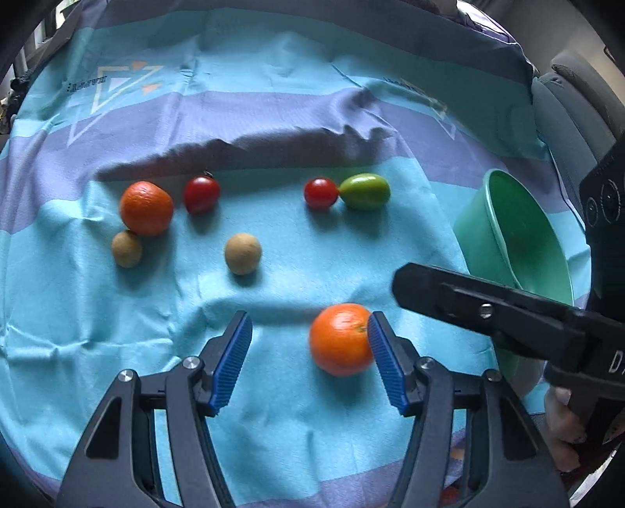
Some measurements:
Suppose you tipped the photo onto its side so its top edge faced right. Which of the large orange near (337, 339) or the pale oval fruit near (244, 251) would sit nearer the right edge?
Answer: the pale oval fruit
Treating the picture as a map oriented with north at the top, which is further south: the green fruit near (365, 191) or the large orange near (337, 339)?
Answer: the large orange
If the pale oval fruit near (244, 251) and the green fruit near (365, 191) swapped places, on which side of the green fruit near (365, 191) would the pale oval fruit near (244, 251) then be in the image, left or right?
Answer: right
